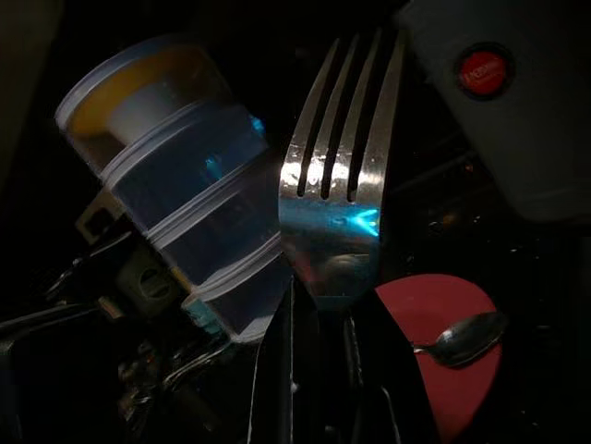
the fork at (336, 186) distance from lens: 8 cm
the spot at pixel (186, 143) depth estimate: 49 cm
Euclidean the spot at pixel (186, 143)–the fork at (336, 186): 44 cm
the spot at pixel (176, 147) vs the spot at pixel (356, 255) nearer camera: The spot at pixel (356, 255)
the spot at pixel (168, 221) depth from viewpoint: 50 cm
